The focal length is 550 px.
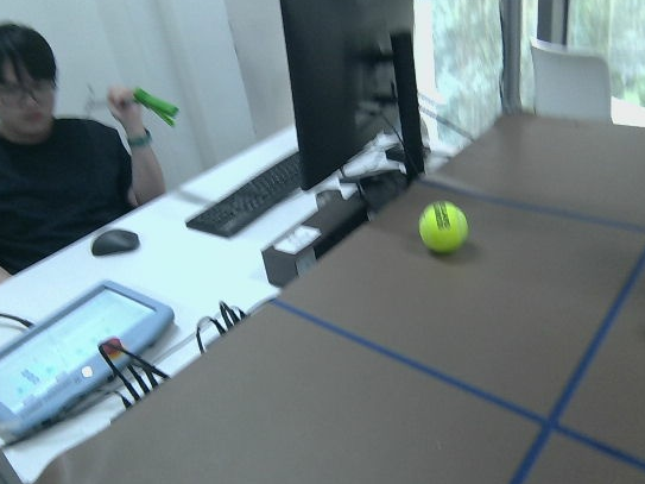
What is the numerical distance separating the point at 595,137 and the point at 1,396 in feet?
3.749

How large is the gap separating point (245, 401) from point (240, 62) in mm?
1896

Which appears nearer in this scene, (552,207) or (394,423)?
(394,423)

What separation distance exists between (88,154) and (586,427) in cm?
141.7

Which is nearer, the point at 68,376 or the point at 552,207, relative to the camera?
the point at 68,376

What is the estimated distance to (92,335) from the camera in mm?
908

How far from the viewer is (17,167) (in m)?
1.442

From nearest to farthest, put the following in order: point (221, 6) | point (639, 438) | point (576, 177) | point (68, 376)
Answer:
point (639, 438)
point (68, 376)
point (576, 177)
point (221, 6)

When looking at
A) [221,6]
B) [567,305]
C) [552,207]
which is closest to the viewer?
[567,305]

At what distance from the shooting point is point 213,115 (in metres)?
2.483

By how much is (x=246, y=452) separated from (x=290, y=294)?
27.4cm

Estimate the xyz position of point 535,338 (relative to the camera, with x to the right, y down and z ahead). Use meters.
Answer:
(0.248, 0.113, 0.645)

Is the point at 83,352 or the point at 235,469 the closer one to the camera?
the point at 235,469

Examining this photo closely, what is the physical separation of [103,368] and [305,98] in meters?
0.538

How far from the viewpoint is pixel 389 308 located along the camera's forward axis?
0.733 m

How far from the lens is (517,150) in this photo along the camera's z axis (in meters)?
1.097

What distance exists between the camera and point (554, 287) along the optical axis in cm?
72.3

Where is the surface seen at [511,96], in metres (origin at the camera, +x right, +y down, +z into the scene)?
(0.422, -0.323, 1.251)

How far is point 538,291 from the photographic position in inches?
28.26

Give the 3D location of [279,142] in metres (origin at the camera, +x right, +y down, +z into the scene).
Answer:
(-0.128, -0.297, 1.654)

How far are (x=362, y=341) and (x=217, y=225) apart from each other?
2.027 feet

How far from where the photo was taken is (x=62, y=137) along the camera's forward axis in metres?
1.504

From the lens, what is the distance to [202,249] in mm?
1162
